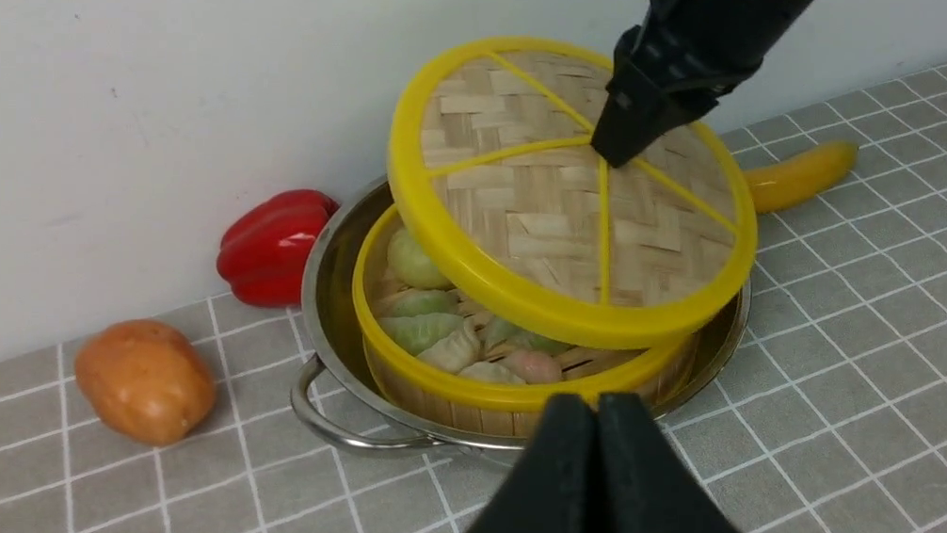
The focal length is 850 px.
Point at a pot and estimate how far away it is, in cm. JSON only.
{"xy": [329, 310], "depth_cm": 50.4}
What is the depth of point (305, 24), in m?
0.523
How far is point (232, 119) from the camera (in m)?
0.537
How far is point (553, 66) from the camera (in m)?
0.478
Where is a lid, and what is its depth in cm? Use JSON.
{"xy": [600, 251], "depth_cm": 41.3}
